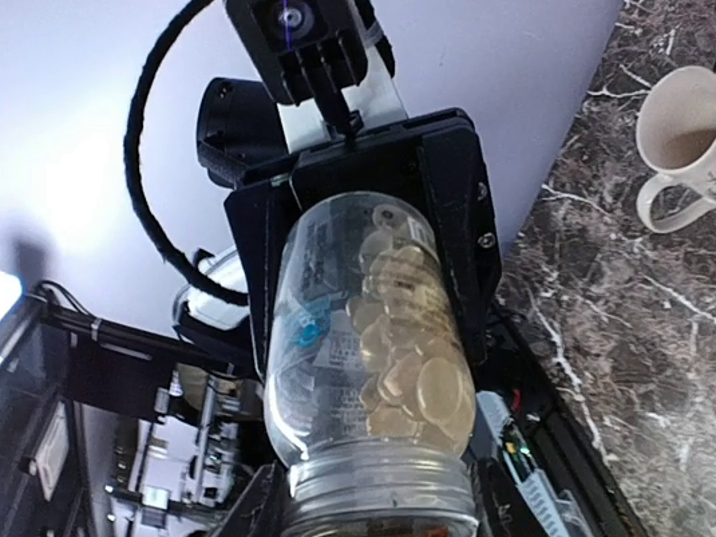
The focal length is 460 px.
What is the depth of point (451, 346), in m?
0.102
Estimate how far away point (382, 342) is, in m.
0.094
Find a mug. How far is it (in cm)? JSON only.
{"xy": [679, 143], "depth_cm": 32.8}
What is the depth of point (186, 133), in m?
0.600
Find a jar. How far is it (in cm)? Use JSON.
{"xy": [370, 394], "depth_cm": 8.6}
